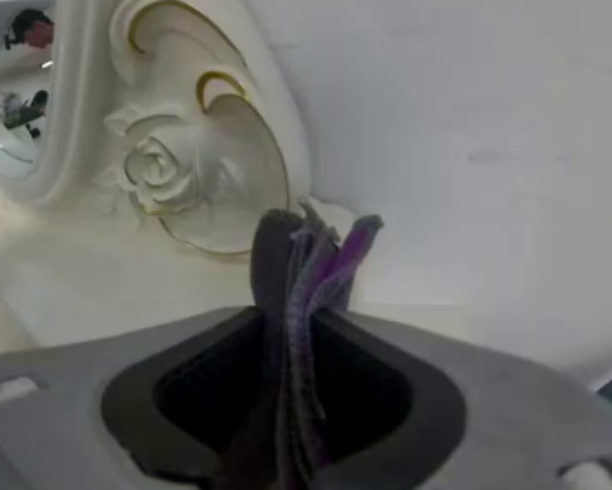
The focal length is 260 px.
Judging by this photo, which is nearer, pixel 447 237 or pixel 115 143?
pixel 115 143

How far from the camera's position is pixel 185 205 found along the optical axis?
0.167m

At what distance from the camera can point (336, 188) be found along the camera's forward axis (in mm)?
193

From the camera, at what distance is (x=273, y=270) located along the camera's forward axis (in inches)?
4.54

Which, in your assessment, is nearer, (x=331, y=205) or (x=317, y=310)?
(x=317, y=310)

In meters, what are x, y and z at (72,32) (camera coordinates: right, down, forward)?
(-0.148, -0.122, 0.091)

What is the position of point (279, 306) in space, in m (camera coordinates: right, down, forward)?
(-0.011, 0.026, 0.110)

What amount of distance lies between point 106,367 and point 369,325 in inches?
3.22

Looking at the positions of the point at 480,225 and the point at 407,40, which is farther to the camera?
the point at 480,225

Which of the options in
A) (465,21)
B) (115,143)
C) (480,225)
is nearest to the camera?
(465,21)

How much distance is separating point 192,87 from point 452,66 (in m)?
0.158

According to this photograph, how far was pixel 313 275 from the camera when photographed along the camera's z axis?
0.364ft

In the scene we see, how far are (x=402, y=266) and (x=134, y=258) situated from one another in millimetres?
259

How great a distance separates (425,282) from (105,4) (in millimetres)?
327

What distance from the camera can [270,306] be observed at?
11.1 centimetres

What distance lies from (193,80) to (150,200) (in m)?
0.085

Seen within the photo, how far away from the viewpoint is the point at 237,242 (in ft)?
0.624

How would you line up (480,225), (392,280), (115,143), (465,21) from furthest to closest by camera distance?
(392,280)
(480,225)
(115,143)
(465,21)

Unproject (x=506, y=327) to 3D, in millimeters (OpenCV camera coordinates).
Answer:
(236, 109, 279)

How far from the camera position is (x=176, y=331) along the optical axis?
3.31 inches

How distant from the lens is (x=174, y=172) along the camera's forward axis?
14.1 centimetres

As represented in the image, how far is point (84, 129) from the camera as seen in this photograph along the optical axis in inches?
5.57

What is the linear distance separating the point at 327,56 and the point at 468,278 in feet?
0.751
